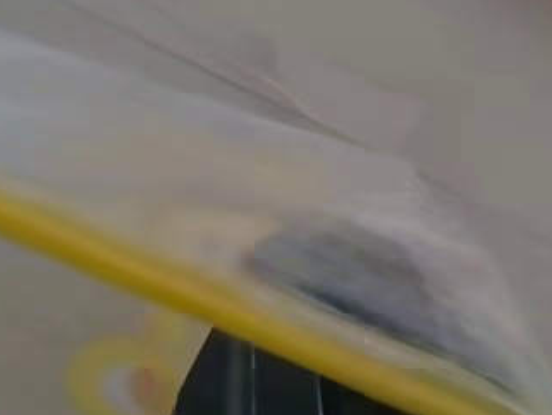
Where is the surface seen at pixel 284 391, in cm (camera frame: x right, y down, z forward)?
(0.1, 1.8, 6.7)

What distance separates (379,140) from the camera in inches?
9.01

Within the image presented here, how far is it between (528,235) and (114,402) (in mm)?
141

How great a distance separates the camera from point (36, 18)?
231mm

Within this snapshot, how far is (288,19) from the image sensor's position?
0.267 metres

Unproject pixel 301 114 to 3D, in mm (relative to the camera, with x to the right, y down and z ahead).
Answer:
(9, -31, 229)

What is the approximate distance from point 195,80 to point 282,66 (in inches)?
1.38

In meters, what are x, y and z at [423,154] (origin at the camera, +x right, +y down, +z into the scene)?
(0.049, -0.018, 0.229)

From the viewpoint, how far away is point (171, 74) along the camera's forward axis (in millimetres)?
226

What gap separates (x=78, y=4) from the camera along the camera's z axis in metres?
0.242

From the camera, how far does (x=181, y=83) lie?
0.736ft

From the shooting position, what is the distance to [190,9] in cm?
25.6

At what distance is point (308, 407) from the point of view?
0.222 feet

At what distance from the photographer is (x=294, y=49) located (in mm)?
254
